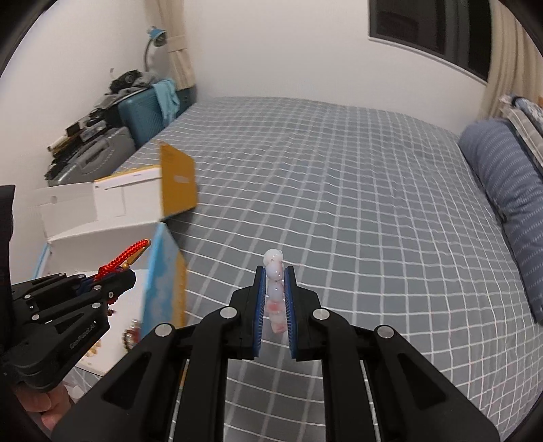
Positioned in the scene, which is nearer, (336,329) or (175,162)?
(336,329)

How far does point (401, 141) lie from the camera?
0.688 metres

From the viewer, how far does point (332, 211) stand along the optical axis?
0.456 meters

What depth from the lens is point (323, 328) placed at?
0.066m

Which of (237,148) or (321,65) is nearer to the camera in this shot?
(237,148)

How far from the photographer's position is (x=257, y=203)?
1.561ft

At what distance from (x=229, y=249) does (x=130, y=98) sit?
911 mm

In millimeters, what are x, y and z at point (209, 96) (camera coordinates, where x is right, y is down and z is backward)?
(-396, -744, -1043)

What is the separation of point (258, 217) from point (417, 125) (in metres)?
0.892

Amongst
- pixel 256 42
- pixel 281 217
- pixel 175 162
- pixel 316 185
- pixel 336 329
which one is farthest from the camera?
pixel 256 42

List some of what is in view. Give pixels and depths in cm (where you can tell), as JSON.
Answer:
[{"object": "pale pink bead bracelet", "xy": [274, 272]}, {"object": "teal suitcase", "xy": [146, 115], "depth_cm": 77.0}]

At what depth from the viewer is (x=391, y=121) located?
2.488 feet

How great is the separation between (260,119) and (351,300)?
794 mm

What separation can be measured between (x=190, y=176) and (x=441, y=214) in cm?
64.7

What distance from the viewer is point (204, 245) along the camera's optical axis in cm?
38.4

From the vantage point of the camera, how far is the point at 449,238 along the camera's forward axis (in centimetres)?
38.1

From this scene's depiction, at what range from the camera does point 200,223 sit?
1.424 ft

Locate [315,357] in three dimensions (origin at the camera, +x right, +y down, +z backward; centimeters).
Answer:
(1.4, 4.8, -6.2)
